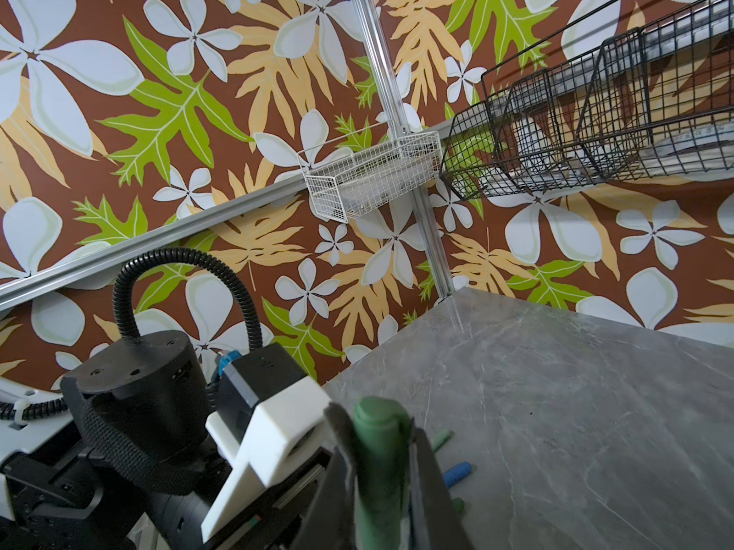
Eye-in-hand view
the point at [299, 138] z distance from camera - 67.8 cm
the point at [215, 517] z distance from camera - 14.8 cm
the point at [141, 461] z distance from camera - 17.2 cm
the point at [592, 441] z distance from camera - 37.5 cm
the point at [612, 482] z distance from camera - 33.0 cm
the point at [64, 228] z distance from camera - 51.7 cm
